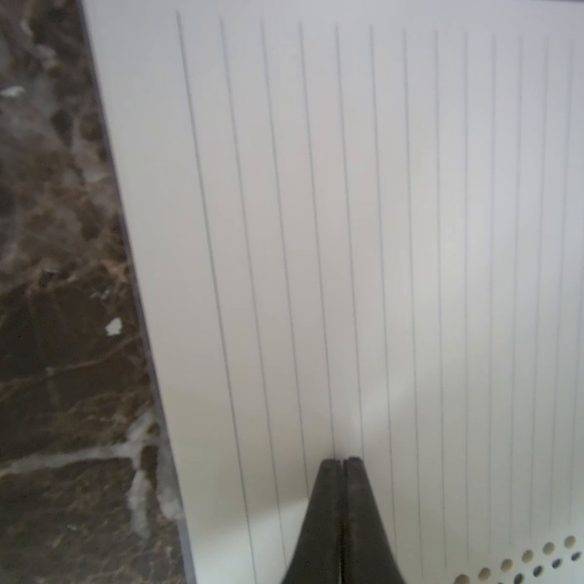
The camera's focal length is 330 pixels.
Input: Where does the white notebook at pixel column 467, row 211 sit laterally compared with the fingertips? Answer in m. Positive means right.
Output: 0.036
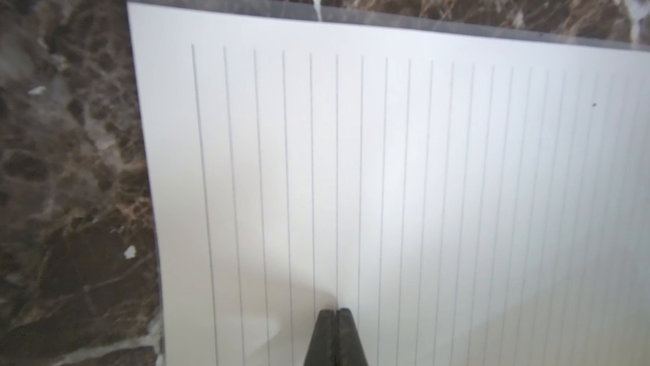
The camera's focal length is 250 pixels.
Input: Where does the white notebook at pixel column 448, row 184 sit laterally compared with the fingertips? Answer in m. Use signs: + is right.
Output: 0.046
